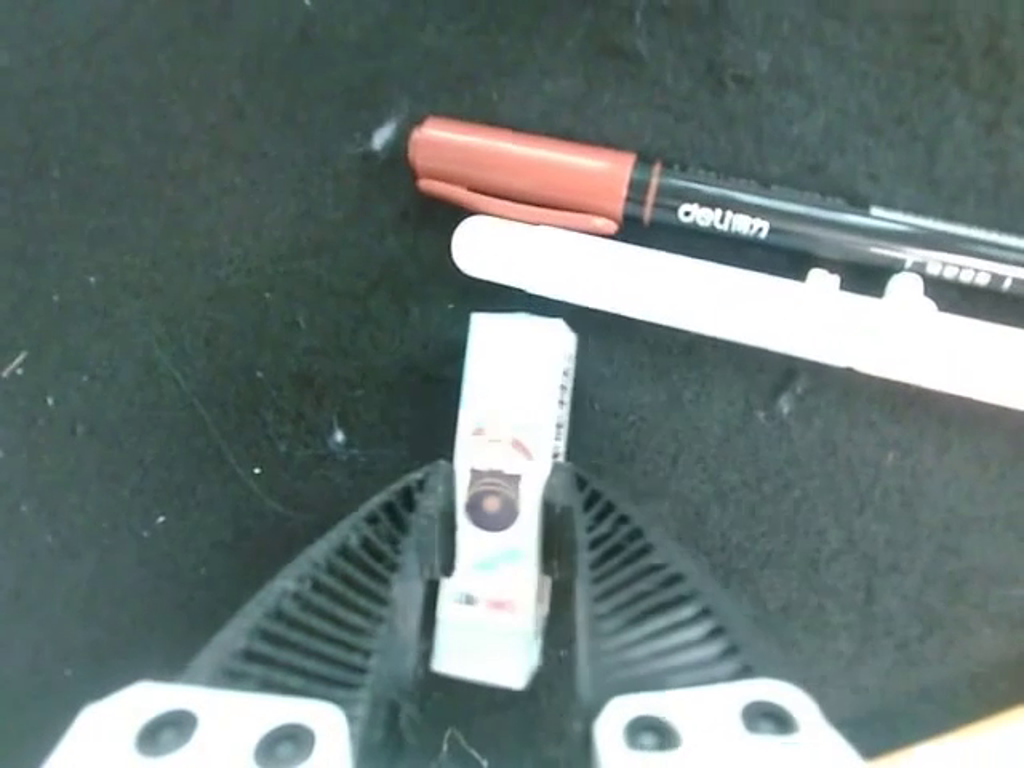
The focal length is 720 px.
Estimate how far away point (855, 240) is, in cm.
12.7
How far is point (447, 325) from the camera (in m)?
0.14
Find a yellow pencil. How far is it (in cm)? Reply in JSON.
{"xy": [976, 740], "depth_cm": 12.2}
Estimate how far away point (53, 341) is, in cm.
15.3
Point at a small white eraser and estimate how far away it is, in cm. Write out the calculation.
Position in the image: (512, 384)
Edge pixels: (482, 680), (525, 314)
Size in pixels = sqrt((525 - 482)^2 + (680 - 314)^2) = 369 px
Actual size ≈ 6.4 cm
Distance from the camera = focal length * actual size / size in pixels = 720 * 6.4 / 369 = 12.5 cm
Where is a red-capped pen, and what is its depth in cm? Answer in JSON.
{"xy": [528, 168], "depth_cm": 13.3}
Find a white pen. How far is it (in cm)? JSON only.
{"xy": [720, 304], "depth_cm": 12.8}
